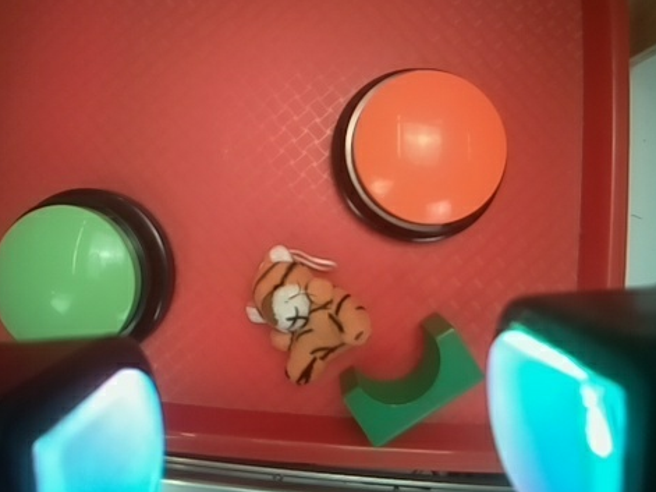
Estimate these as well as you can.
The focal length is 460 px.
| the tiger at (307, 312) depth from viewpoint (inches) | 8.3 |
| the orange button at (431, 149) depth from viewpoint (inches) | 7.9 |
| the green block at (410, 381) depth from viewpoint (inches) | 8.9 |
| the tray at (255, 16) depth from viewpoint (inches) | 9.8 |
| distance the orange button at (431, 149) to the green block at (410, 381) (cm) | 11.5 |
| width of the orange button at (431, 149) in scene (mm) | 73 |
